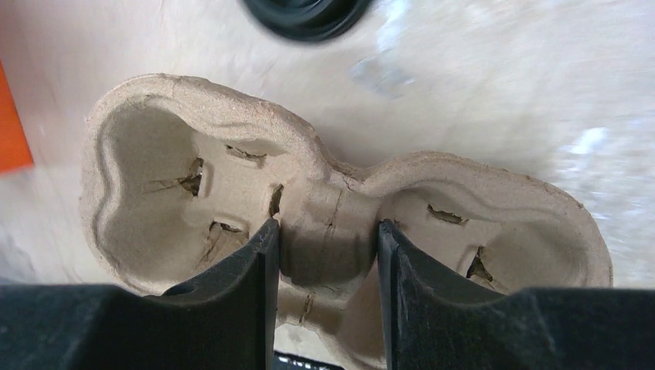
the spot at (373,126) depth estimate	20.3 cm
the spot at (493,228) depth estimate	15.6 cm
the spot at (484,104) depth estimate	17.5 cm
the spot at (507,270) depth estimate	15.9 cm
the spot at (523,66) depth estimate	16.2 cm
the spot at (534,183) depth estimate	12.0 cm
estimated depth of the spot at (159,179)	16.0 cm
